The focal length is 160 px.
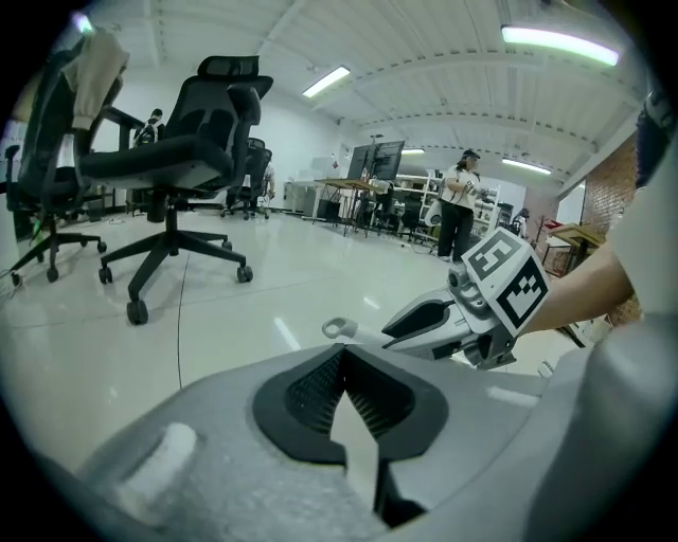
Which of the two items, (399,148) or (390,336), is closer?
(390,336)

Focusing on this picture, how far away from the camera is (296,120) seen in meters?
2.783

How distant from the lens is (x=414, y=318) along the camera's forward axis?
21.3 centimetres

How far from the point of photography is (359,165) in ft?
8.690

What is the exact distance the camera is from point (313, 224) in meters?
2.563

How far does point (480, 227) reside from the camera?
3.346m

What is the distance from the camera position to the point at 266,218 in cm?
226.8

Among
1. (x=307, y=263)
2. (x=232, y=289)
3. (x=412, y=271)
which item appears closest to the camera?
(x=232, y=289)

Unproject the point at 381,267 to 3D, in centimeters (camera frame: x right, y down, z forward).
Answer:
(28.7, 0.2, 110.7)

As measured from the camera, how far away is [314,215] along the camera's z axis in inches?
119.31

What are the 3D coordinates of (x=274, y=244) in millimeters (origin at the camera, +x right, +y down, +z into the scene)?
(-488, -170, 1126)

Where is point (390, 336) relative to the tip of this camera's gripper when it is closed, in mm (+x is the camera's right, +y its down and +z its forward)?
(64, 48, 109)

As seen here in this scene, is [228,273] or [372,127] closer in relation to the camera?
[228,273]

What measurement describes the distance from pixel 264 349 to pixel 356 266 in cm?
77.4

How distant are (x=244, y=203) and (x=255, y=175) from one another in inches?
19.43

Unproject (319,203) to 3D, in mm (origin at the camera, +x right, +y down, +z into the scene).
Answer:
(-449, -1313, 3175)

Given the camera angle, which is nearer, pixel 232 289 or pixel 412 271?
pixel 232 289

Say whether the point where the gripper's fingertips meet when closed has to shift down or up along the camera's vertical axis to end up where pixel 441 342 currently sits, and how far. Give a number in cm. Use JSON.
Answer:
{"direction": "down", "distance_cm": 2.6}

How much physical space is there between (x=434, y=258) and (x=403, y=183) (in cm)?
388.8

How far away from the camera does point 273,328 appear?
0.395 meters

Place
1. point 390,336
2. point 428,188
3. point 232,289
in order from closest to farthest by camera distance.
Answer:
point 390,336 → point 232,289 → point 428,188

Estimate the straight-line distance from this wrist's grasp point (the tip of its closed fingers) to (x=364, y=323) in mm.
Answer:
413

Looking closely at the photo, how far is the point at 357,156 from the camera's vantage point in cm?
271.2

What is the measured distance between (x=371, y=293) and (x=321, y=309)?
27.3 cm

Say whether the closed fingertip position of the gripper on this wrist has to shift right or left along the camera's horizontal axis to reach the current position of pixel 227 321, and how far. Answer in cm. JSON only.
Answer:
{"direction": "left", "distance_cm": 31.6}

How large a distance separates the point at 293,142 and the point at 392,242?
312.7 centimetres

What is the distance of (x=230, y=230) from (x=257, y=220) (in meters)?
0.813
